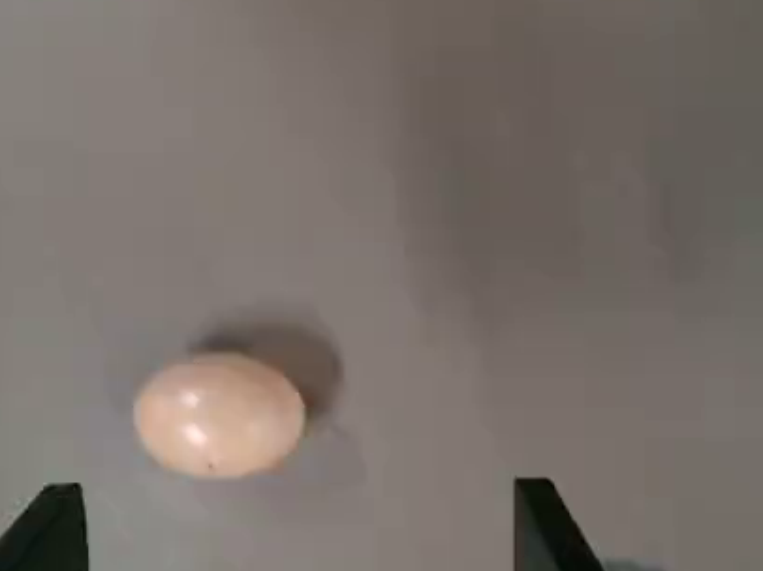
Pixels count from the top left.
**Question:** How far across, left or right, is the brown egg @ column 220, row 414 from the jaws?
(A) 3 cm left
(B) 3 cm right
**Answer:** (A)

